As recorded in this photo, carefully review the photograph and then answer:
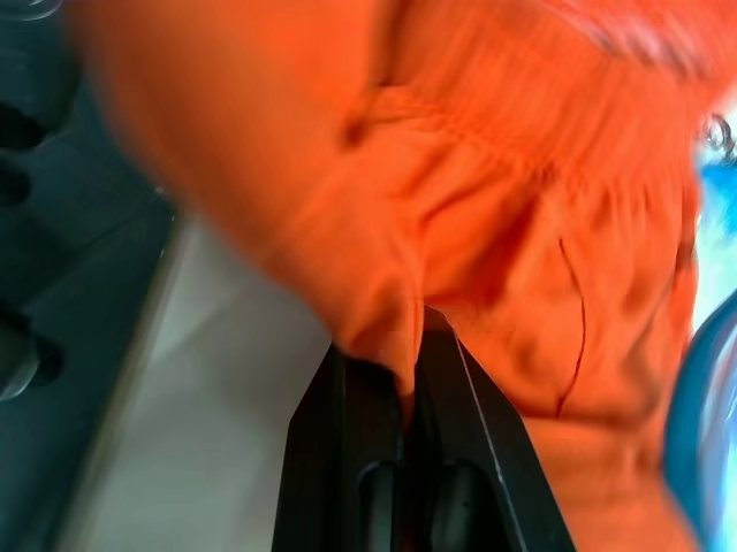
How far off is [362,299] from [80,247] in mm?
910

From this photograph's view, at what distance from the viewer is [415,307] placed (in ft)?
0.219

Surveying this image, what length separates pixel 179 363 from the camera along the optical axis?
88mm

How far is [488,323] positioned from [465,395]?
0.121 ft

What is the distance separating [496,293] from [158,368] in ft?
0.234

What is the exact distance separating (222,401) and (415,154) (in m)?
0.062

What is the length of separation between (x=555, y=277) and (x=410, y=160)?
0.047 m

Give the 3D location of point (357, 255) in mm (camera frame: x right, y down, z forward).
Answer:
(-1, -3, 65)

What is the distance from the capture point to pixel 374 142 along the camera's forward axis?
8.4 cm

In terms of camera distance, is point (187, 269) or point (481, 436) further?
point (187, 269)

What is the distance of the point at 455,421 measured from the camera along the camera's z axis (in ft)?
0.202

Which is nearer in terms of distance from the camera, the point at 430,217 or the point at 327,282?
the point at 327,282

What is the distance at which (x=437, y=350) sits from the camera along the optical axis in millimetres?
68

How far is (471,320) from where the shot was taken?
0.320ft

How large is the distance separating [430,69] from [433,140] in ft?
0.051

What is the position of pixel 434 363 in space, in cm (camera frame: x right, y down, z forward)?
(1.1, 1.3, 6.6)

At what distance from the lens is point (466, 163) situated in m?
0.097

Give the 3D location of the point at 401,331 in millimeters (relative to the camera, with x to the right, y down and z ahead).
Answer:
(6, 8, 65)

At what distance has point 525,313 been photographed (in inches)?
3.98

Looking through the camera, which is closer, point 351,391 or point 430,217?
point 351,391

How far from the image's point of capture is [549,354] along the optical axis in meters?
0.105
